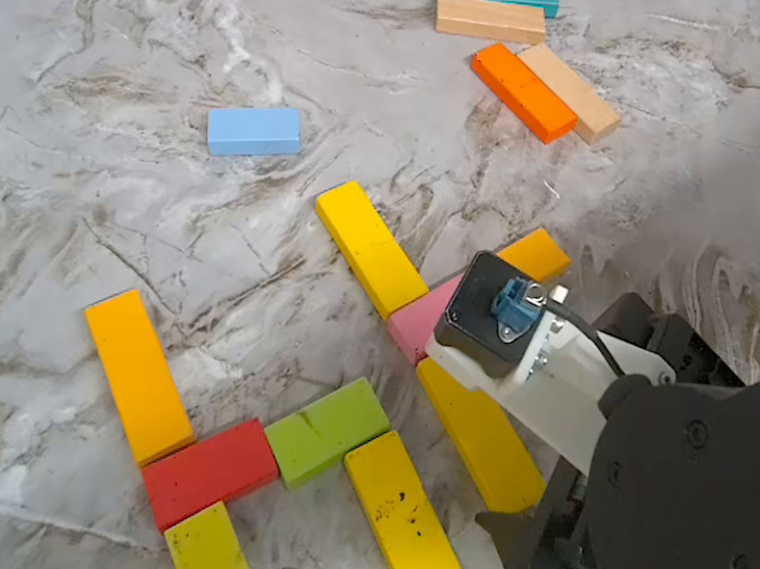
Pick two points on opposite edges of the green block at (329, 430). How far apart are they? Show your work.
True span ≈ 5.8 cm
Opposite edges: (276, 459), (380, 404)
Span in pixels = √((380 − 276)² + (459 − 404)²) = 118 px
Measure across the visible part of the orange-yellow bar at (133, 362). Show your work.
True span ≈ 9.0 cm
Opposite edges: (109, 298), (168, 455)
Span in pixels = √((168 − 109)² + (455 − 298)²) = 168 px
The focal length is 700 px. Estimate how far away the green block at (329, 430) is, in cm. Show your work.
Distance = focal length × true span ÷ span in pixels = 700 × 5.8 ÷ 118 = 34.4 cm
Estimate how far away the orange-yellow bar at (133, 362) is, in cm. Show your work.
Distance = focal length × true span ÷ span in pixels = 700 × 9.0 ÷ 168 = 37.5 cm
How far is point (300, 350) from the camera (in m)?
0.401
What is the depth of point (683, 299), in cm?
45.4
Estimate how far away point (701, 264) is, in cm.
47.3
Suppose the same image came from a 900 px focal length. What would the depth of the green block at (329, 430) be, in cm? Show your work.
Distance = focal length × true span ÷ span in pixels = 900 × 5.8 ÷ 118 = 44.2 cm
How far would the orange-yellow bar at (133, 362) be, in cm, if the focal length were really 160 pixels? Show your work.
Distance = focal length × true span ÷ span in pixels = 160 × 9.0 ÷ 168 = 8.6 cm
